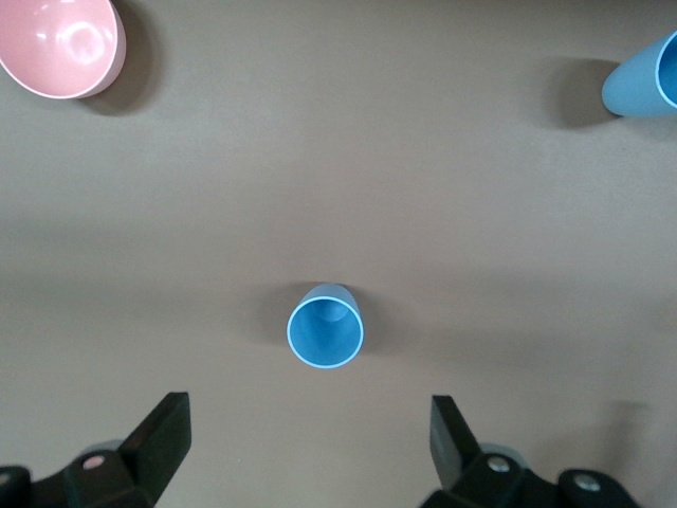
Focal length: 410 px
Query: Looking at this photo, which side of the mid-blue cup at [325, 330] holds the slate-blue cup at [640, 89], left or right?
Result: Right.
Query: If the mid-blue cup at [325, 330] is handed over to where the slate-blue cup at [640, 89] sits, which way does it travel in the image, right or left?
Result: Right.
